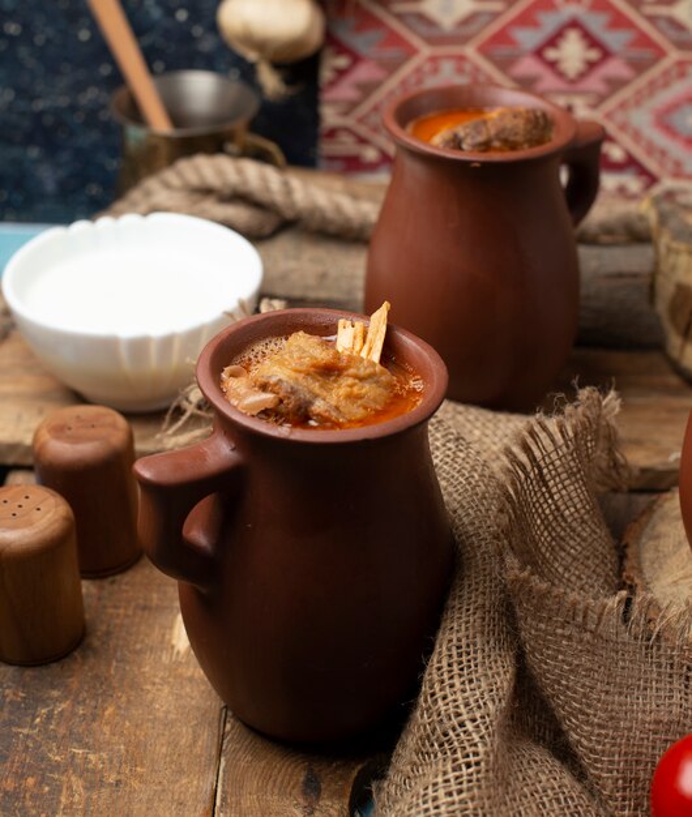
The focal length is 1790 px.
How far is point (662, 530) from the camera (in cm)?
79.5
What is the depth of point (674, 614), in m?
0.698
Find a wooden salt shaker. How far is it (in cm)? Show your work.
Location: (93, 482)
Opposite edges: (72, 406), (118, 572)
Apparent size = √((118 - 72)² + (572 - 406)²) = 172 px
Real size ≈ 7.5 cm
Distance = focal length · real size / apparent size = 1790 · 7.5 / 172 = 78.1 cm
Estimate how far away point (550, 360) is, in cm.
85.0
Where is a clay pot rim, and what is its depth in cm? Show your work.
Location: (316, 321)
Opposite edges: (199, 363), (444, 389)
Apparent size = √((444 - 199)² + (389 - 363)²) = 246 px
Real size ≈ 9.0 cm
Distance = focal length · real size / apparent size = 1790 · 9.0 / 246 = 65.5 cm
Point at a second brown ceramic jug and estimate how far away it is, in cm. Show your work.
Location: (304, 548)
Opposite edges: (281, 313), (324, 740)
Apparent size = √((324 - 281)² + (740 - 313)²) = 429 px
Real size ≈ 15.8 cm
Distance = focal length · real size / apparent size = 1790 · 15.8 / 429 = 65.9 cm
